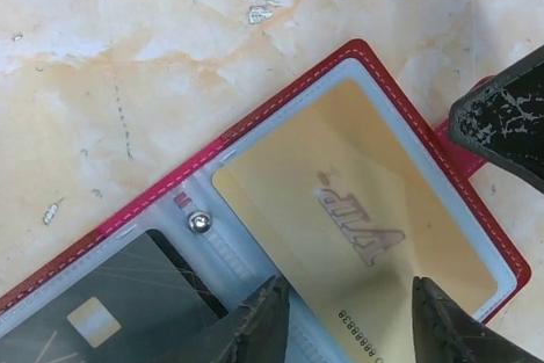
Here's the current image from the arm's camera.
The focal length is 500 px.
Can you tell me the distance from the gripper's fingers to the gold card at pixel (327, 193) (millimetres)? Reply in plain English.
Distance is 32 mm.
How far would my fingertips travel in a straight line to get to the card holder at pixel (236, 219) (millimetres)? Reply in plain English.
roughly 40 mm
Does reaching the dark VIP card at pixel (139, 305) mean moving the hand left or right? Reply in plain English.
The dark VIP card at pixel (139, 305)? left.
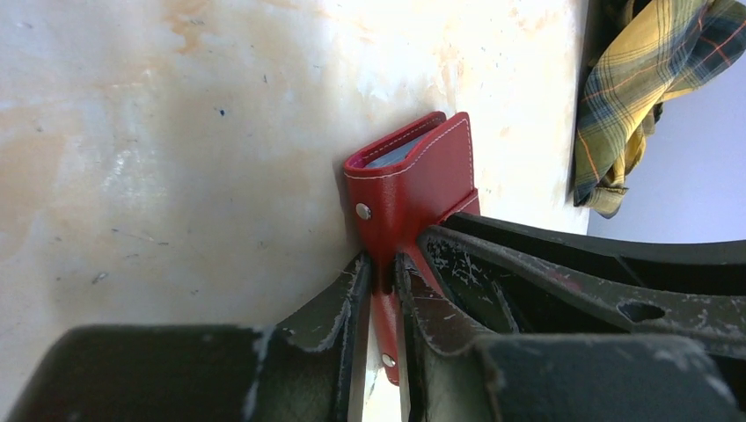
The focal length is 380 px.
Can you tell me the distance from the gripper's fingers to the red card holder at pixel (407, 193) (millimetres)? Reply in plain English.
Distance is 30 mm.
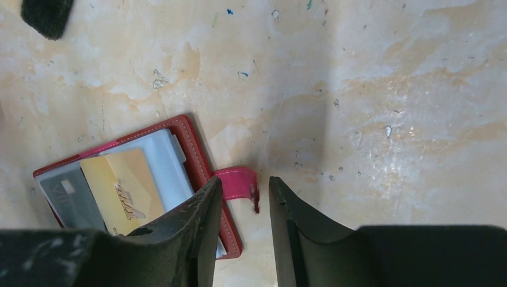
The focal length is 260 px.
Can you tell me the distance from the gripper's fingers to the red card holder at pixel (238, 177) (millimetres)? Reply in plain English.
Distance is 14 mm.
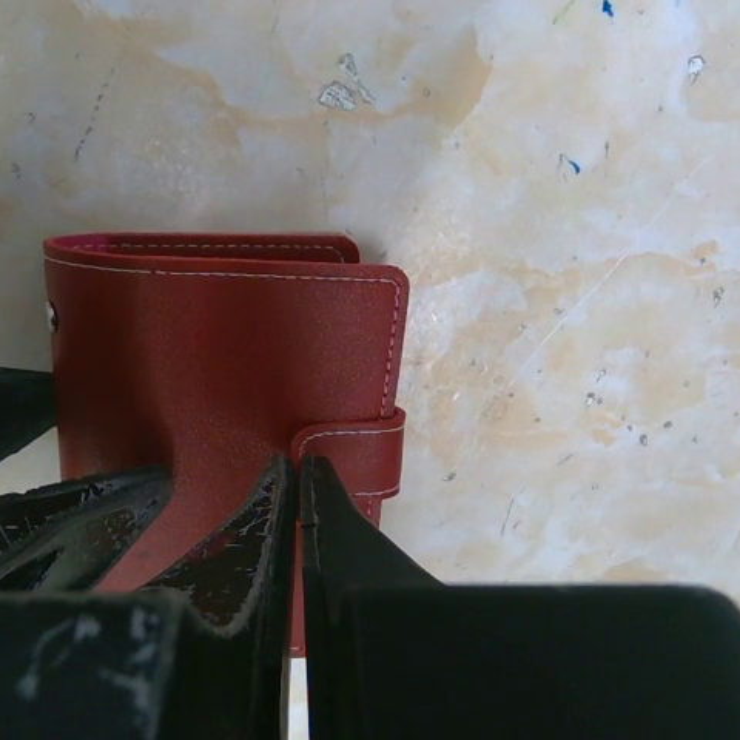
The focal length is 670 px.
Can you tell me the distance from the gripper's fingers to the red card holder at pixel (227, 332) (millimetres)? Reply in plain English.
Distance is 34 mm.
